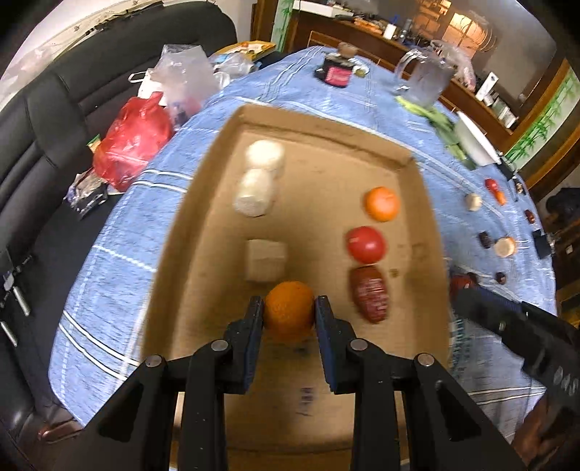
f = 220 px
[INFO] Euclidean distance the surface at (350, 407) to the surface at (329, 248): 0.128 m
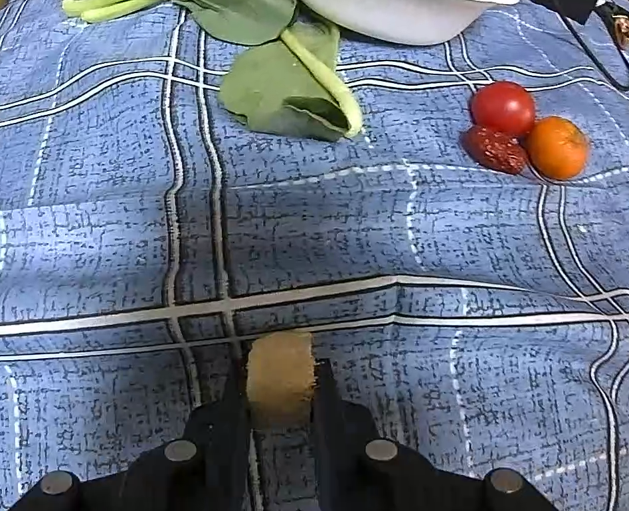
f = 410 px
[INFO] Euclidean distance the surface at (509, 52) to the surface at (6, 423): 0.328 m
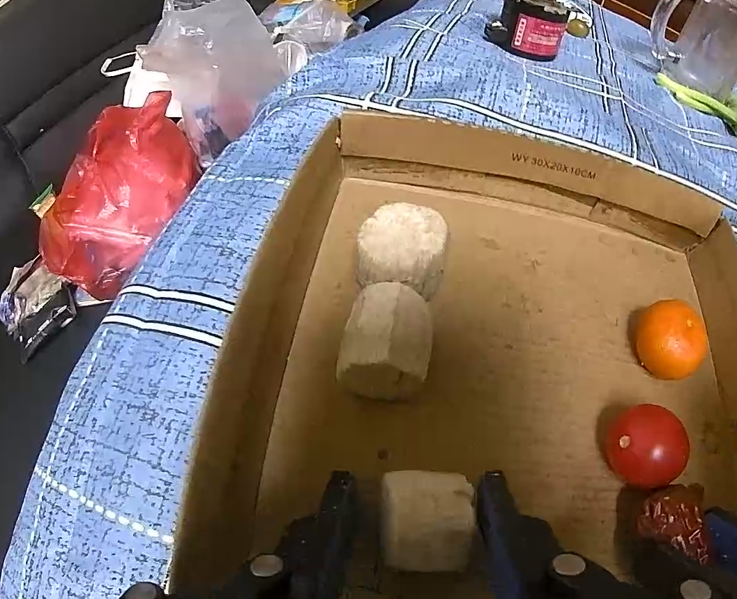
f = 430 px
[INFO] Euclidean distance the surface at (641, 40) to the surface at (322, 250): 0.526 m
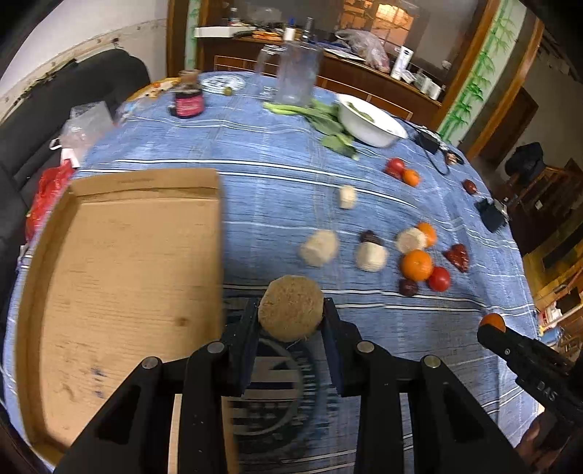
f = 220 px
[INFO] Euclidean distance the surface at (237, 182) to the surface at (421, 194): 0.302 m
